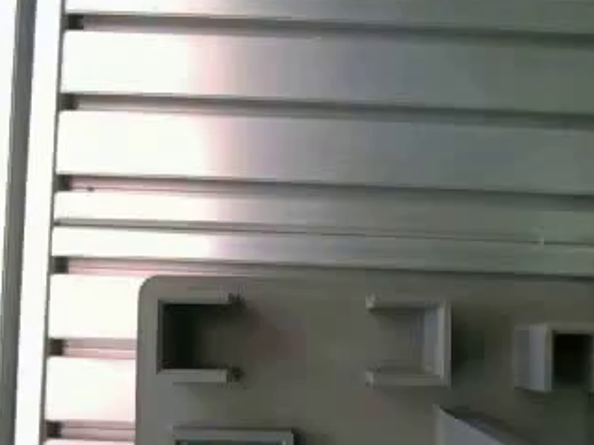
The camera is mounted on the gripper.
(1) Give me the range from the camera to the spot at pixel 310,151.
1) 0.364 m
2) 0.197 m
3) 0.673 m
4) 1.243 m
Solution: 1
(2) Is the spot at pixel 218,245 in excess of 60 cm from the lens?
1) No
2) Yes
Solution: 1
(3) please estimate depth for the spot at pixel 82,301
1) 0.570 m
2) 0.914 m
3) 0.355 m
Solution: 3
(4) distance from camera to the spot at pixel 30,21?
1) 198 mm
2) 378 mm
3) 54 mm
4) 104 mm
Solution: 2
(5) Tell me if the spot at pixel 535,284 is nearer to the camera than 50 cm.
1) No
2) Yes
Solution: 2
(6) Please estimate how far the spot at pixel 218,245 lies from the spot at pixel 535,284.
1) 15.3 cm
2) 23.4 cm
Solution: 1
